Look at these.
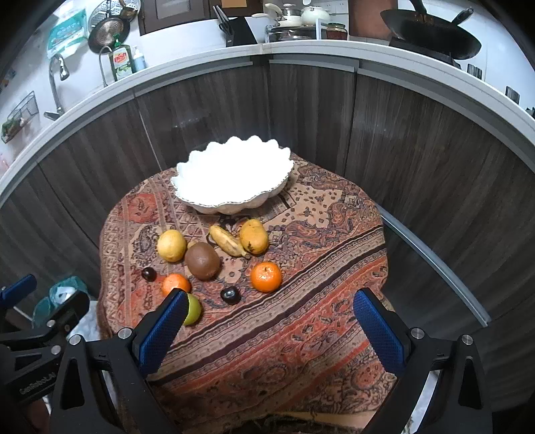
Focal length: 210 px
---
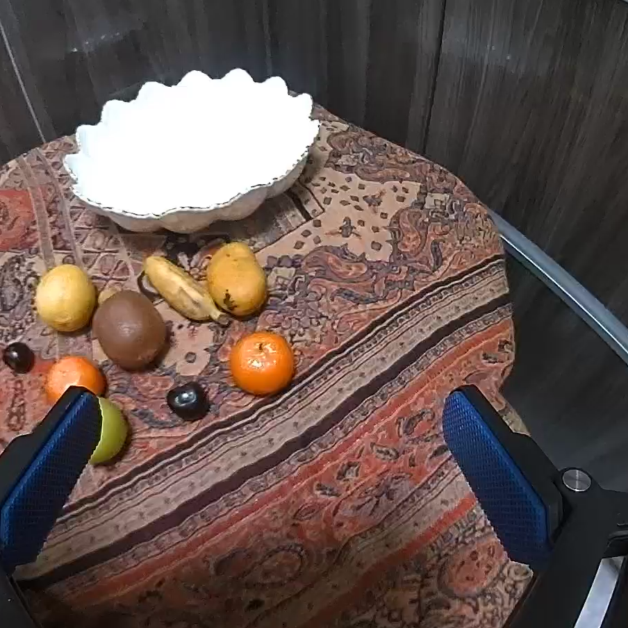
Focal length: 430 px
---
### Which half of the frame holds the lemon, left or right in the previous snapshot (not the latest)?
left

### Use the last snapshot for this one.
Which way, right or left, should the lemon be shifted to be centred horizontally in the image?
right

